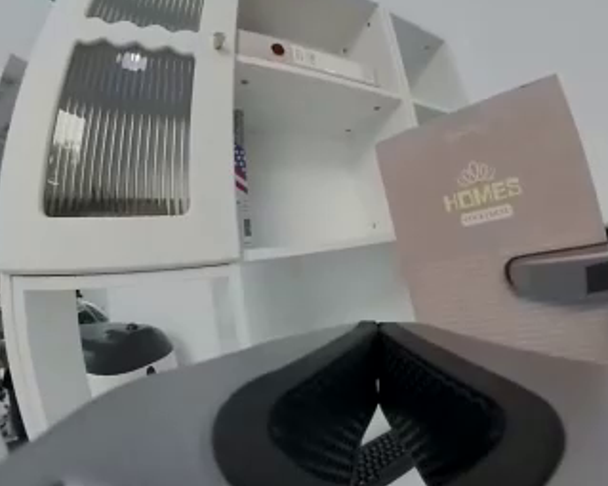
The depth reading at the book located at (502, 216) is 18.7 cm.
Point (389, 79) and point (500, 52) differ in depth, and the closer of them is point (389, 79).
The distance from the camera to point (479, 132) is 18.9 cm.
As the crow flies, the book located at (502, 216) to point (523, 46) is 116.6 cm.
